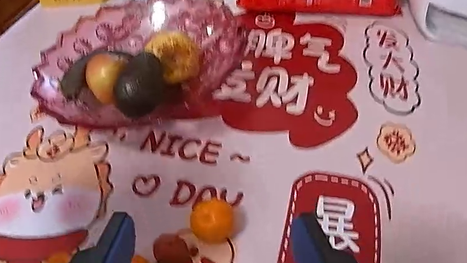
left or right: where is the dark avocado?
left
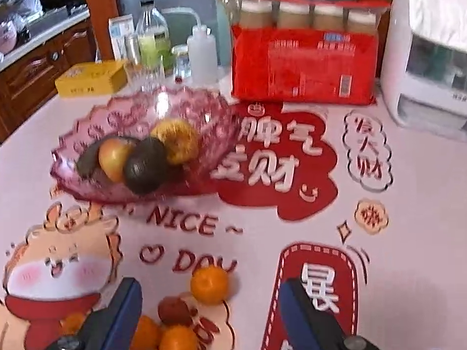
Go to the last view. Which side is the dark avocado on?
left
